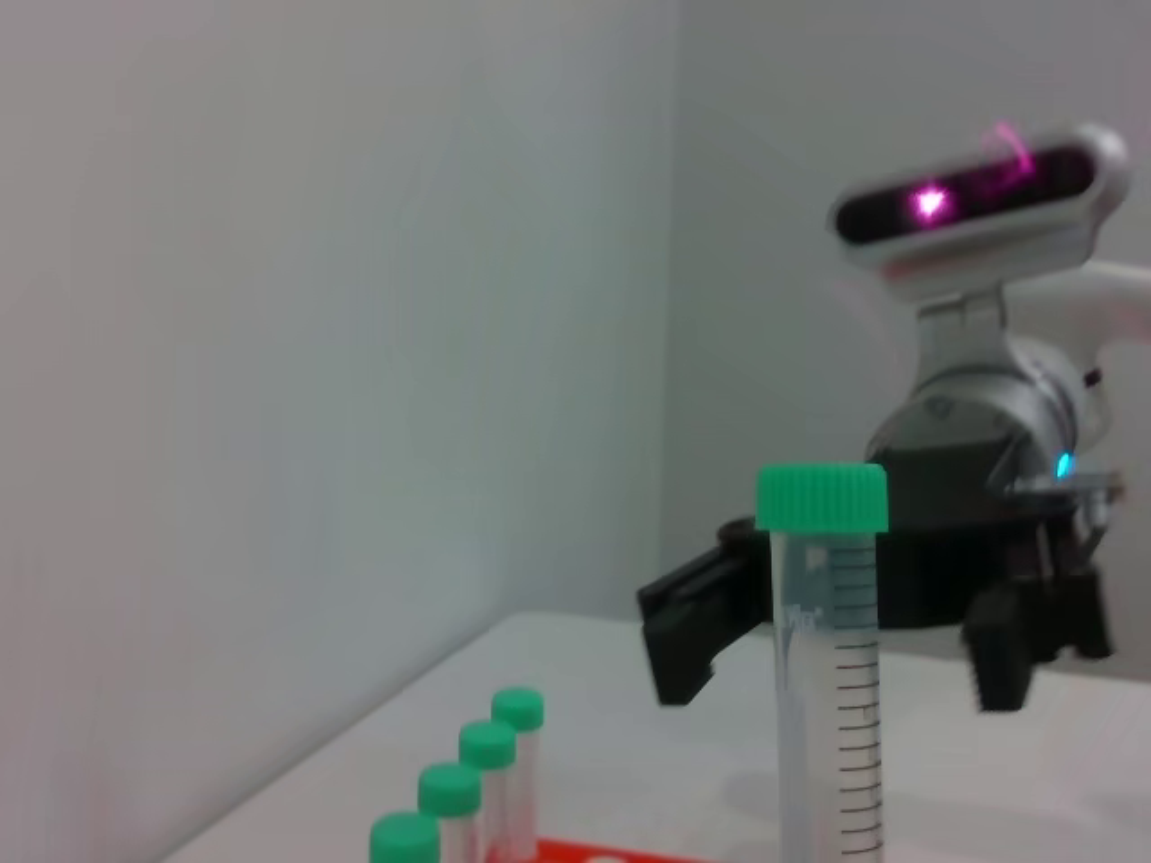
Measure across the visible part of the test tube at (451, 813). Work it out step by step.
True size ≈ 1.9 cm
Edge pixels: (423, 813), (479, 813)
Size in the image = 479 − 423 = 56 px
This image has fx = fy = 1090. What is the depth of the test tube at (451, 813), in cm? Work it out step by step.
Distance = focal length × true size ÷ size in the image = 1090 × 1.9 ÷ 56 = 37.0 cm
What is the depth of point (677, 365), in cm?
118.8
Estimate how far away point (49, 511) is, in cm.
44.8
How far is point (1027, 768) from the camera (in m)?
0.62
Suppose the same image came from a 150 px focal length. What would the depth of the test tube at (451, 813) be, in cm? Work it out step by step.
Distance = focal length × true size ÷ size in the image = 150 × 1.9 ÷ 56 = 5.1 cm
